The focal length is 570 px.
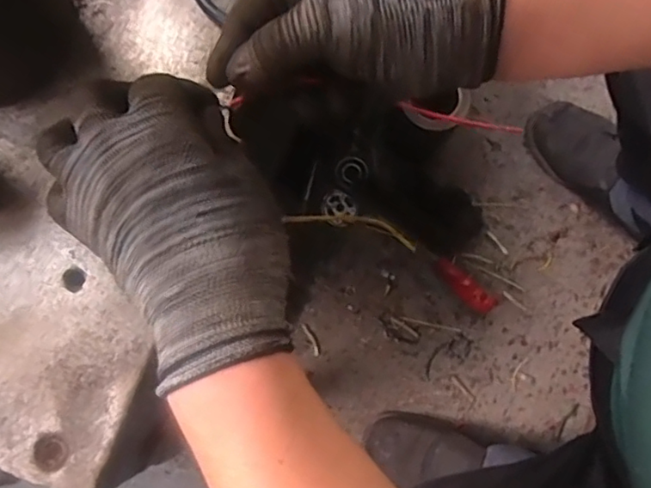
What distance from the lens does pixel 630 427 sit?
13.38 inches

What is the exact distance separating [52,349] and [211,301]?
156mm

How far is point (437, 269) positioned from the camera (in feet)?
2.59

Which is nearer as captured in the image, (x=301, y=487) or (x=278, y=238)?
(x=301, y=487)

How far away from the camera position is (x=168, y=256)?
25.4 cm

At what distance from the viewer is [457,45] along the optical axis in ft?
0.92

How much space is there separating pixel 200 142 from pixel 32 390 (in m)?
0.20

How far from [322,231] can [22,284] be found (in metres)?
0.48

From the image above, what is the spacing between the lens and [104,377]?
0.34 meters

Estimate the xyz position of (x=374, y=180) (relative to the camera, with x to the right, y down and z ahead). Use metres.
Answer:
(0.068, -0.088, 0.797)

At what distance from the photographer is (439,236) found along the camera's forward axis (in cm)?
80.8

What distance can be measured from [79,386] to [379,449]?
0.46 m

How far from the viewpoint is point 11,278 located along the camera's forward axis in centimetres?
35.6

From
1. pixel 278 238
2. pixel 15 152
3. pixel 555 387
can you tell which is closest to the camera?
pixel 278 238

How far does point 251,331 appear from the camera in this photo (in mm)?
247

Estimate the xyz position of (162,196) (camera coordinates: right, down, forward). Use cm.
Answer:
(-7.1, -2.1, 25.0)

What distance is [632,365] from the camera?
1.141 ft

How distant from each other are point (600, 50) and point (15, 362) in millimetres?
381

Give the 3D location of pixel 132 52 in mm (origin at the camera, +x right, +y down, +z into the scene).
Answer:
(-129, -128, 384)

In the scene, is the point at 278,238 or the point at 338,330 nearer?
the point at 278,238

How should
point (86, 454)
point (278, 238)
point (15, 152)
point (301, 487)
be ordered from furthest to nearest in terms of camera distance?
1. point (15, 152)
2. point (86, 454)
3. point (278, 238)
4. point (301, 487)

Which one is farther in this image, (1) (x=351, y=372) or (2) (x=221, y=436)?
(1) (x=351, y=372)

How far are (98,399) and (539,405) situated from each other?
23.76 inches
